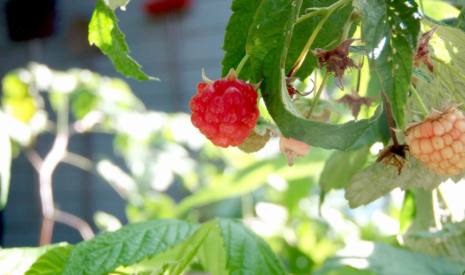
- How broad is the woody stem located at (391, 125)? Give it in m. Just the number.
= 0.001
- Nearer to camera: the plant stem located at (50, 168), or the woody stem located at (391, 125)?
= woody stem
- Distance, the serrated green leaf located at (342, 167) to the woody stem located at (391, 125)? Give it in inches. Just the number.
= 2.2
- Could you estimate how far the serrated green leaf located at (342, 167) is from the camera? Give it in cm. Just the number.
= 21.7
